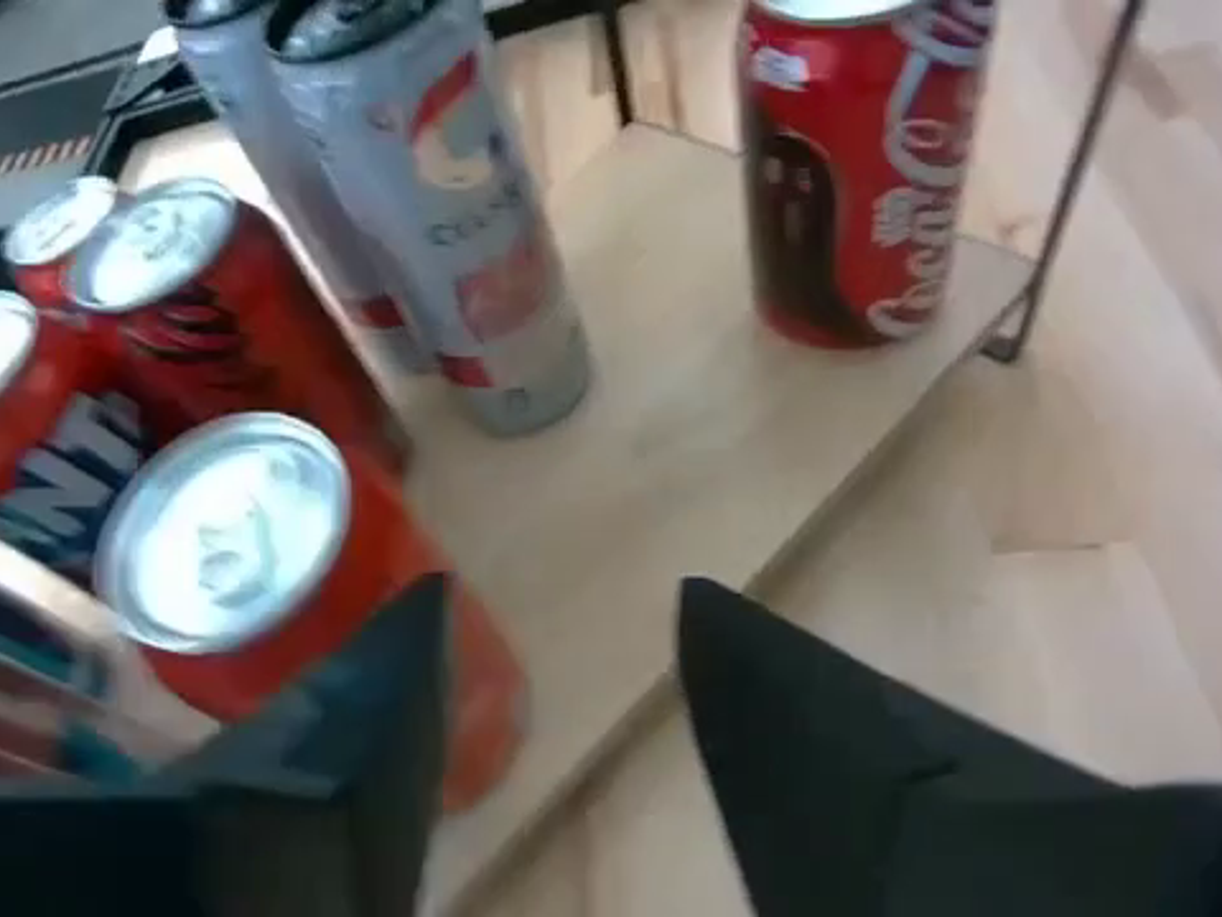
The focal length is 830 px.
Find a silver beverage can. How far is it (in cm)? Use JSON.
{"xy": [385, 62], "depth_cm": 19.4}
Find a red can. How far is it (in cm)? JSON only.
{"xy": [859, 72], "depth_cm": 20.3}
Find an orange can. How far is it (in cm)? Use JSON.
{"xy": [266, 543], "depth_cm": 16.1}
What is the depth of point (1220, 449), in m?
0.278
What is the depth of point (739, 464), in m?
0.279
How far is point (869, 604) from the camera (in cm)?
28.4
